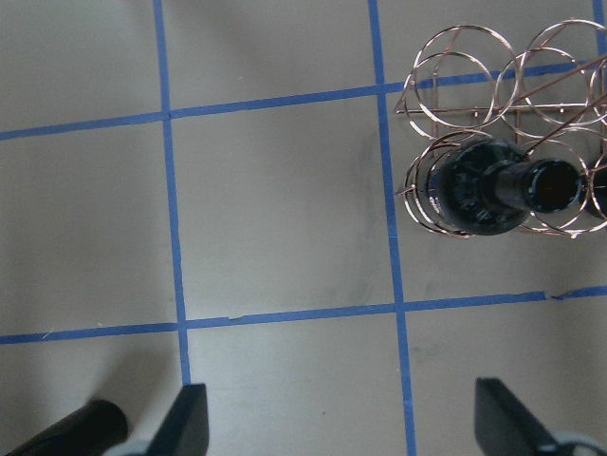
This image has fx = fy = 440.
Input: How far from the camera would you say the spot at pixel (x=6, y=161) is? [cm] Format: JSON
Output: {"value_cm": 51.5}
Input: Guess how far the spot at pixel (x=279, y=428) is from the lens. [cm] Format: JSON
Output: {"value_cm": 48.8}
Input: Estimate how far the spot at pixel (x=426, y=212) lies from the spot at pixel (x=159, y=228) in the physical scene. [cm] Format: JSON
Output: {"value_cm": 29.8}
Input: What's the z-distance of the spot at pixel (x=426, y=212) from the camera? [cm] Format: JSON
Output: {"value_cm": 47.2}
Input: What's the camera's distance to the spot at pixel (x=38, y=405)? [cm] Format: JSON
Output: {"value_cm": 51.1}
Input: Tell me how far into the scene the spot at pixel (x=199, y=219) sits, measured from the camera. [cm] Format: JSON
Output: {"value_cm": 49.6}
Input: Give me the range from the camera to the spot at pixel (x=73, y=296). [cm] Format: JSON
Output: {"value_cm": 50.8}
